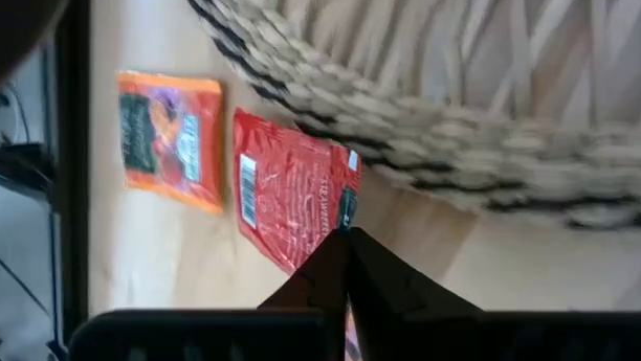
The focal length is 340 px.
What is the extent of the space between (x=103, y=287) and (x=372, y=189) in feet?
0.775

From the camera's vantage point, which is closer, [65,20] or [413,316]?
[413,316]

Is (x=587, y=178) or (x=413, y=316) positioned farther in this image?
(x=587, y=178)

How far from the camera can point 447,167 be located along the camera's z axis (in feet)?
0.353

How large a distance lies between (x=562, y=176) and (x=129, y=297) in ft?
0.850

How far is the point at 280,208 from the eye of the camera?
0.448 feet

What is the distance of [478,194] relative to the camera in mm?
105

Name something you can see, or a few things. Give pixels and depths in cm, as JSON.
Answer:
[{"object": "red tea sachet", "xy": [289, 194], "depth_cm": 13.3}, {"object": "orange sachet", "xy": [169, 140], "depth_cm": 17.5}]

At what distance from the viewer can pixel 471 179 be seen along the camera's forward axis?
4.12 inches

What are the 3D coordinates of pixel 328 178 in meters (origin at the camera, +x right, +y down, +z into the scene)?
(0.003, -0.001, 0.122)

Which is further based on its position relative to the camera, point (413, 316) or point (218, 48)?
point (218, 48)

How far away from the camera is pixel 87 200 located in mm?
236

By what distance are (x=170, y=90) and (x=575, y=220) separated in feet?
0.563

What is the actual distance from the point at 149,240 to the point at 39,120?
0.110 m

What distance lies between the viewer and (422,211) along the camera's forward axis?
4.54 inches

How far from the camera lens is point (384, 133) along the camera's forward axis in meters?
0.116

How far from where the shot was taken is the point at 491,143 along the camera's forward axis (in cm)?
10.0

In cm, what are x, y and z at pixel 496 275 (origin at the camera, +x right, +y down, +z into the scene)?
(5.7, 3.1, 10.8)
